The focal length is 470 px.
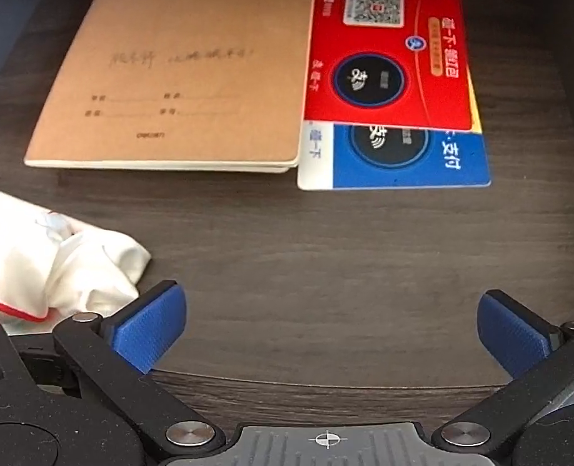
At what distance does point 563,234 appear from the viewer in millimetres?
246

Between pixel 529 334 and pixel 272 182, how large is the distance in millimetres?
210

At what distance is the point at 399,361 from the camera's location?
0.237 meters

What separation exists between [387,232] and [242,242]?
3.31 inches

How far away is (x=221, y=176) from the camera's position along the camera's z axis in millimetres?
291

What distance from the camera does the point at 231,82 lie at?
0.942ft

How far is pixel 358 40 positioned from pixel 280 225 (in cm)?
15.6

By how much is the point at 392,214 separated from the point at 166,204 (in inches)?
5.50

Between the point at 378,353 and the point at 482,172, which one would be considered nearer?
the point at 378,353

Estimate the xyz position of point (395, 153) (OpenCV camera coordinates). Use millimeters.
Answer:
(67, -49, 283)

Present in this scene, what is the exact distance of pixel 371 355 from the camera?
240 mm

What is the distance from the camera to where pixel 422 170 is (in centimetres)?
27.6

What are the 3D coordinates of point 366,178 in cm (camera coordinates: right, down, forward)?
(4.8, -3.3, 28.0)

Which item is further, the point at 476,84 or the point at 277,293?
the point at 476,84

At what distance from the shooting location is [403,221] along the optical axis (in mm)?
267

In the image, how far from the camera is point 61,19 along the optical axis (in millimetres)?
382

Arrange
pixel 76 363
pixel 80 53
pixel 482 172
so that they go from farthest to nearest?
pixel 80 53
pixel 482 172
pixel 76 363

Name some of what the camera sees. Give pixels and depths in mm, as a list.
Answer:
- kraft-brown notebook [192, 62]: 299 mm
- dark wood-grain drawer [386, 274]: 256 mm
- red card [389, 49]: 317 mm
- blue card [398, 162]: 281 mm
